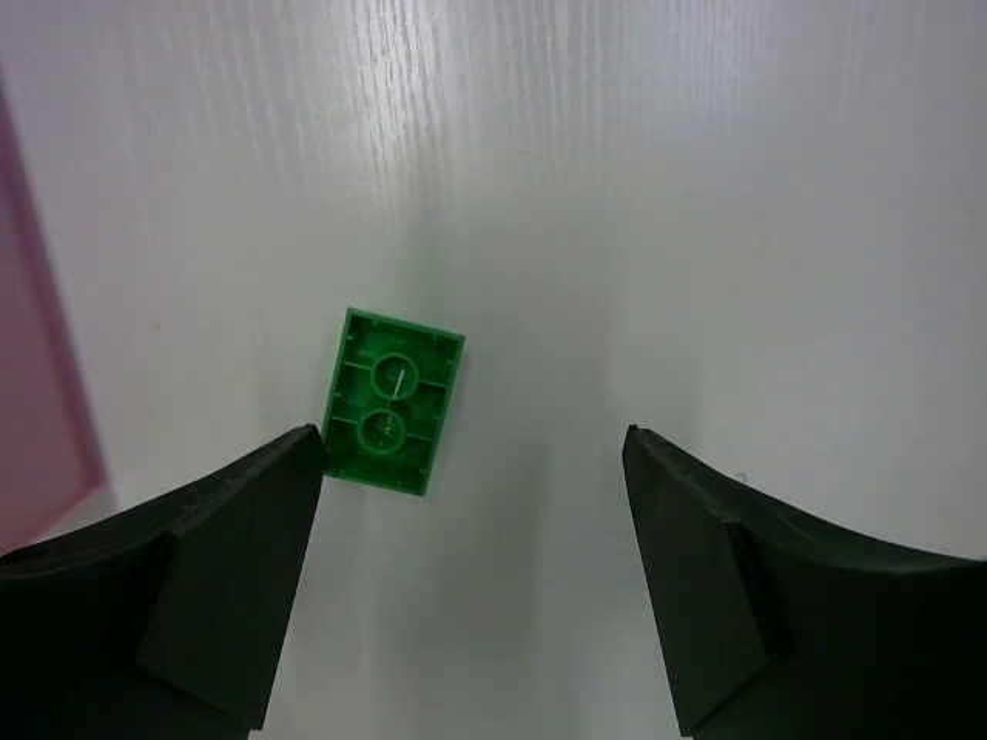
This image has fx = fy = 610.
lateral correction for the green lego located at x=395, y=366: left
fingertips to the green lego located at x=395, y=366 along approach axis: 2.5 cm
